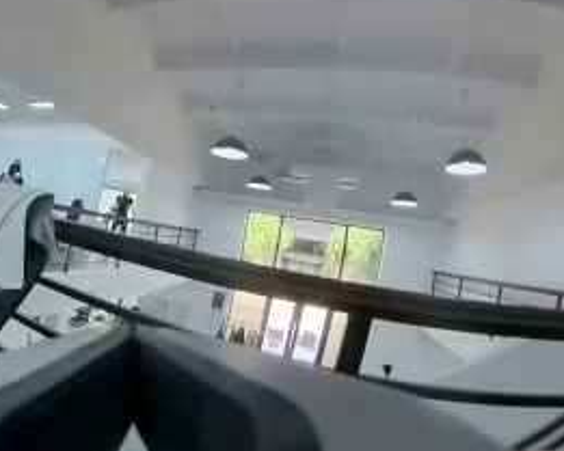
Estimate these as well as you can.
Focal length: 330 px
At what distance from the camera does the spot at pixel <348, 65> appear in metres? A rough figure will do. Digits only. 4.4
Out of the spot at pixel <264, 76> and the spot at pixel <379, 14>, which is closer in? spot at pixel <379, 14>
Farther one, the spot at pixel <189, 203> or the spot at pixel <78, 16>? spot at pixel <189, 203>
